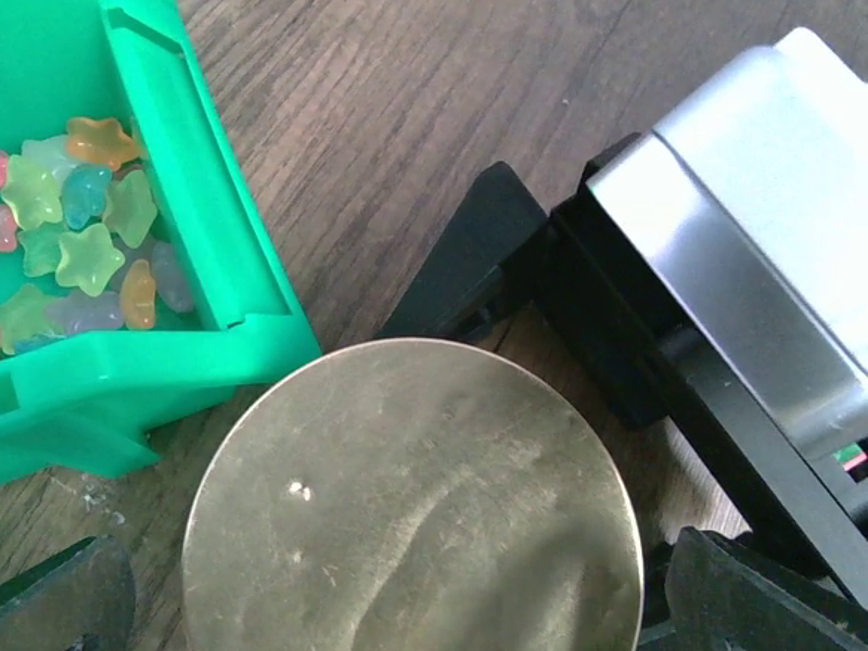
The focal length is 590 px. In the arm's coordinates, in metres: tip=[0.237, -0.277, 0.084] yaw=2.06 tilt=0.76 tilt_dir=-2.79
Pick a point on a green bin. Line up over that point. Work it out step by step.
Green bin: pixel (12, 64)
Going straight down, the gripper lands at: (395, 567)
Error right in the picture ≈ -0.101 m
Error up in the picture ≈ 0.129 m
Picture right, in the arm's axes = (cos(yaw), sin(yaw)) = (cos(2.06), sin(2.06)) = (-0.470, 0.883)
Picture up, in the arm's axes = (-sin(yaw), cos(yaw)) = (-0.883, -0.470)
Move = error right × picture right + error up × picture up = -0.101 × (-0.470, 0.883) + 0.129 × (-0.883, -0.470) = (-0.066, -0.150) m
Goal = tip + move = (0.237, -0.277) + (-0.066, -0.150) = (0.171, -0.427) m
Length of the move = √((-0.066)² + (-0.150)²) = 0.164 m
Already lined up (within 0.02 m)? 0.164 ≥ 0.02, so no
